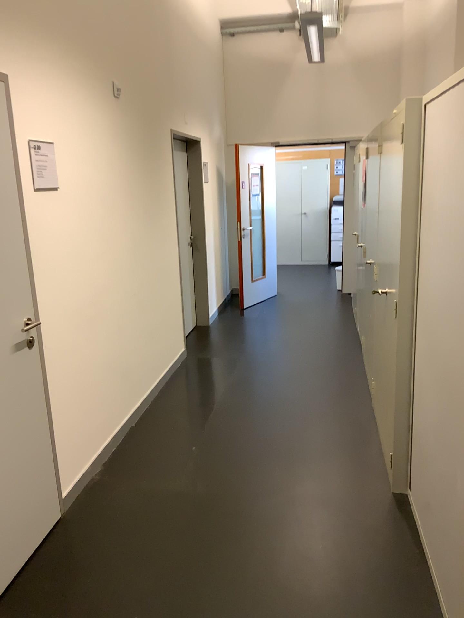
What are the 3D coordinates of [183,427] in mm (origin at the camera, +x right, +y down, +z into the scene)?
(-315, 834, 3422)

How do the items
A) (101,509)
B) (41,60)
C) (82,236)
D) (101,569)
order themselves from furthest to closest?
(82,236) → (101,509) → (41,60) → (101,569)

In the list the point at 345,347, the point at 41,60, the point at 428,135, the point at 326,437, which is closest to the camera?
the point at 428,135

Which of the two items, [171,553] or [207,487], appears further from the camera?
[207,487]

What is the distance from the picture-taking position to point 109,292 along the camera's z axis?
3.14m

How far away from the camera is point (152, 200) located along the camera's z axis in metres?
3.96

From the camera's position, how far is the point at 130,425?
3467mm

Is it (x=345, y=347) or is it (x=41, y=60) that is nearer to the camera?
(x=41, y=60)

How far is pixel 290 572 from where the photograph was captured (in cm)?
212

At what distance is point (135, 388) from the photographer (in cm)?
365

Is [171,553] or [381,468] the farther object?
[381,468]

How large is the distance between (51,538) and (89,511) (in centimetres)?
22

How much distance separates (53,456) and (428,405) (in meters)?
1.71

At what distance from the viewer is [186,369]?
14.6ft

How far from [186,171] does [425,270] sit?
3231 mm

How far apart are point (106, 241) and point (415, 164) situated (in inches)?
71.1

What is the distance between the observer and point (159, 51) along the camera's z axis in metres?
4.09

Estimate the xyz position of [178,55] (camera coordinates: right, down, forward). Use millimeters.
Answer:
(-471, -2228, 4637)

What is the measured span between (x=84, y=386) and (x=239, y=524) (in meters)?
1.09

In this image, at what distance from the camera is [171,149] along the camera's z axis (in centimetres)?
443

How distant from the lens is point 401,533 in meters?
2.32

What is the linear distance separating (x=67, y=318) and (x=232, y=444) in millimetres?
1290

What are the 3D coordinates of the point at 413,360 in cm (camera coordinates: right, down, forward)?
(79, 25, 222)
